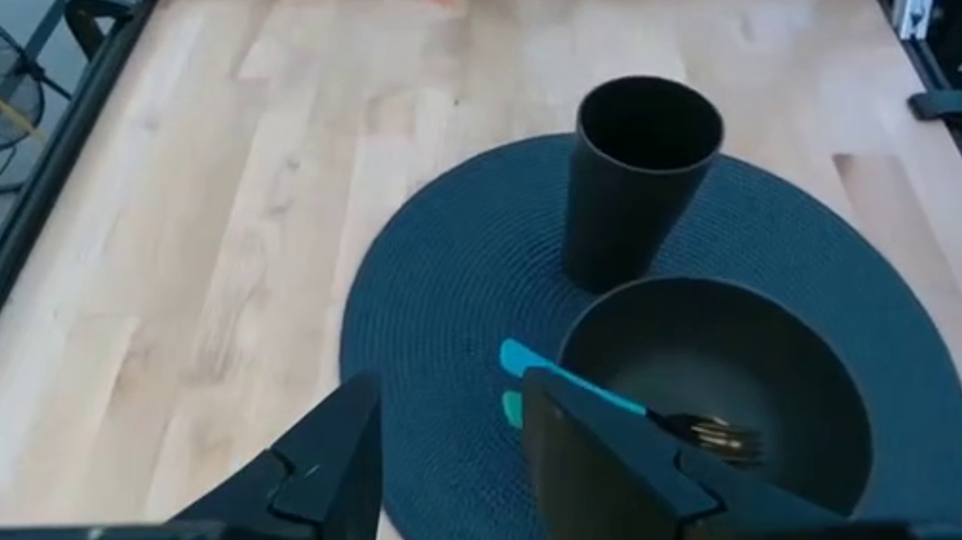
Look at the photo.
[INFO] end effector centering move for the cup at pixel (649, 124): Right: 14 cm, up: 2 cm
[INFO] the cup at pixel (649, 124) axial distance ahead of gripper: 28 cm
